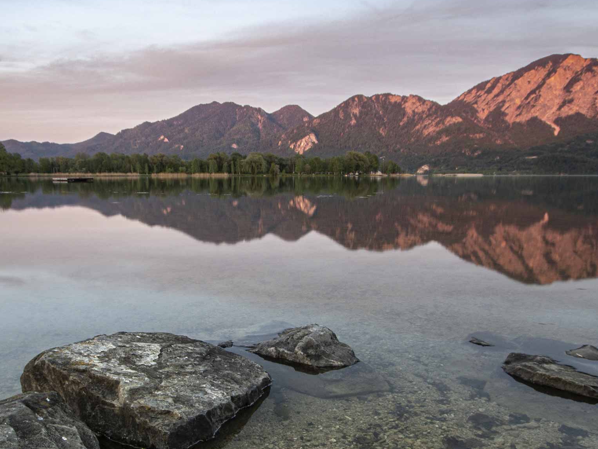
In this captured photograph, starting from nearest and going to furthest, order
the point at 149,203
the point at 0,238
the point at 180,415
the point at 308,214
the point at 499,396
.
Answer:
the point at 180,415
the point at 499,396
the point at 0,238
the point at 308,214
the point at 149,203

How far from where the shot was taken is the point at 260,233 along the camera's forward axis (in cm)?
2904

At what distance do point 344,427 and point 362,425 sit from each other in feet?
1.14

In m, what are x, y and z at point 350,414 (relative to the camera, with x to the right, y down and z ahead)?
(1.01, 3.74, 8.26)

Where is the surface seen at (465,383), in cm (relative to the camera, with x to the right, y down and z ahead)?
(370, 355, 949)

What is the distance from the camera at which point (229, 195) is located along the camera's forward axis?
6392 centimetres

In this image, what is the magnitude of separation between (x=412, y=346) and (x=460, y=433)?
143 inches

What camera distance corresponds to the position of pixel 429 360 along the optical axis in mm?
10487

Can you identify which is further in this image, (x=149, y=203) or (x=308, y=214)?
(x=149, y=203)

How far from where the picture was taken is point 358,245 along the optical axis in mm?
25058

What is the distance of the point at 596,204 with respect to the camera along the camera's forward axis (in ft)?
181

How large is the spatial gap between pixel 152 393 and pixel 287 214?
110 feet

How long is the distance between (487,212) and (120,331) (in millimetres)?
40897

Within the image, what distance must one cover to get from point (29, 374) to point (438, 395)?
842 cm

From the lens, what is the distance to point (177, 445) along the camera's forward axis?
709cm

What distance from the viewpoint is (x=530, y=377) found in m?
9.58

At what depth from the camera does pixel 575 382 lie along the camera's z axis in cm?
921

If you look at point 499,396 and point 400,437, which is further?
point 499,396

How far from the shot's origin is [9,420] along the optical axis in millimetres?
5845

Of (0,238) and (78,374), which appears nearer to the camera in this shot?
(78,374)

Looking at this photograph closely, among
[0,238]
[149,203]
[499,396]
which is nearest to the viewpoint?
[499,396]

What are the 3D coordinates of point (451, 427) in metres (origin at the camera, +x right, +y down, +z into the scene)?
(2.81, 3.76, 7.88)

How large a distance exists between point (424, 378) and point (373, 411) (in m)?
1.92
